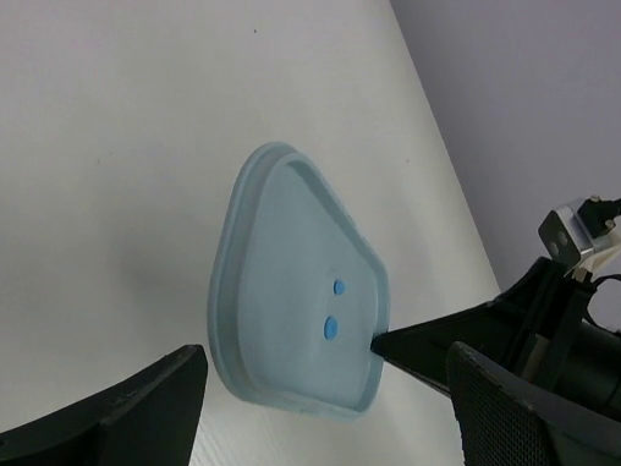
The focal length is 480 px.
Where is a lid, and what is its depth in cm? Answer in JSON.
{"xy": [297, 311], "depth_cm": 20.5}
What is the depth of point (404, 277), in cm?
48.3
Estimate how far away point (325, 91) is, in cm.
45.8
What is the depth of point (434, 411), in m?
0.477
